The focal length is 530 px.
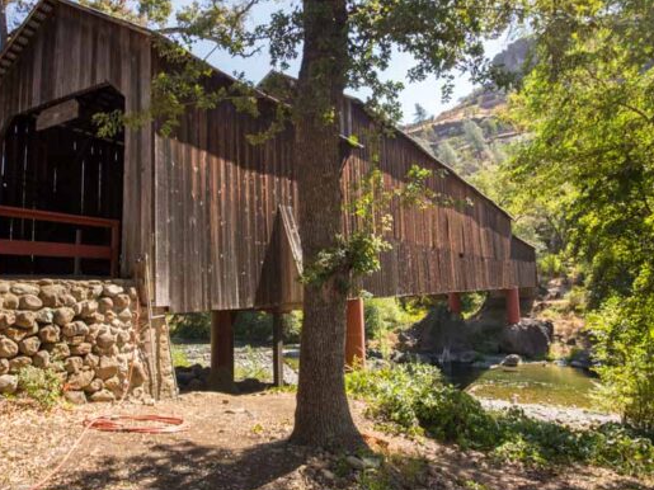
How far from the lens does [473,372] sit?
22.4m

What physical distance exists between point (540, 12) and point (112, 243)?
22.1 feet

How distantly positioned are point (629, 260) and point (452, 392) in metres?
3.85

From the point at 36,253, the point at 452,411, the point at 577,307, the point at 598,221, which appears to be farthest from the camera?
the point at 577,307

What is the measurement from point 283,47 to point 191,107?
3.01 m

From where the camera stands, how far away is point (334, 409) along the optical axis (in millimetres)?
5495

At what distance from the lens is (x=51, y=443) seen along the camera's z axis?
4.93 meters

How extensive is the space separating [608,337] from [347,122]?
6.99 m

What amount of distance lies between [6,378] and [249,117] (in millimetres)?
5834

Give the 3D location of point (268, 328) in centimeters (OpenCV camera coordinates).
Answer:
(-311, 433, 2782)

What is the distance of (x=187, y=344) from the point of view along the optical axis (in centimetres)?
2561

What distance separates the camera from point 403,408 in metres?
7.89

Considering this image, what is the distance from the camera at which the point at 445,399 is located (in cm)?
827

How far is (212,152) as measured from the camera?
8.66 metres

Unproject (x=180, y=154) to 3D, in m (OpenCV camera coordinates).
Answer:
(-2.28, -1.41, 8.03)

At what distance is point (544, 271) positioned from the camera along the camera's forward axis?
37583mm

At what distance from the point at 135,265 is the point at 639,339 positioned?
8774mm

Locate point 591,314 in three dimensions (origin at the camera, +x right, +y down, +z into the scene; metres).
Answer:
(5.05, 1.31, 10.63)

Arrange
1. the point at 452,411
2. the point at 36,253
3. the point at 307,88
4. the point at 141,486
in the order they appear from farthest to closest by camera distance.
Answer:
the point at 452,411 > the point at 36,253 > the point at 307,88 > the point at 141,486

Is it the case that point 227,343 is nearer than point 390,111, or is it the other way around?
point 390,111

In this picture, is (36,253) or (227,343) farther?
(227,343)

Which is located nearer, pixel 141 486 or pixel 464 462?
pixel 141 486

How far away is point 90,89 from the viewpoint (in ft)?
27.1
